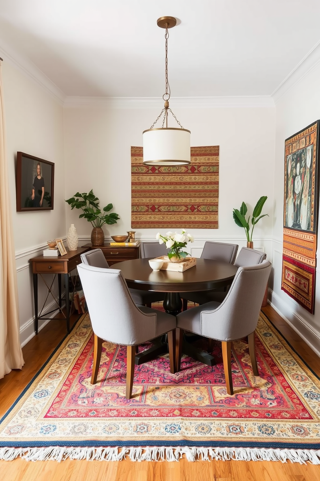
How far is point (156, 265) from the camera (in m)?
3.041
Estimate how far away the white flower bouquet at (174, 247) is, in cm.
307.8
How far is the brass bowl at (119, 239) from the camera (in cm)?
473.8
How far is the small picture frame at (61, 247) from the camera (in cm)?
393.4
